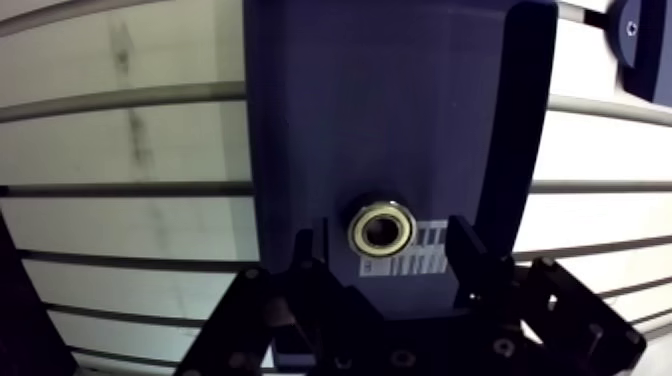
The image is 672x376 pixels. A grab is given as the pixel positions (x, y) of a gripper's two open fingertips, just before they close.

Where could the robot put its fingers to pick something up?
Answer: [[327, 239], [424, 210]]

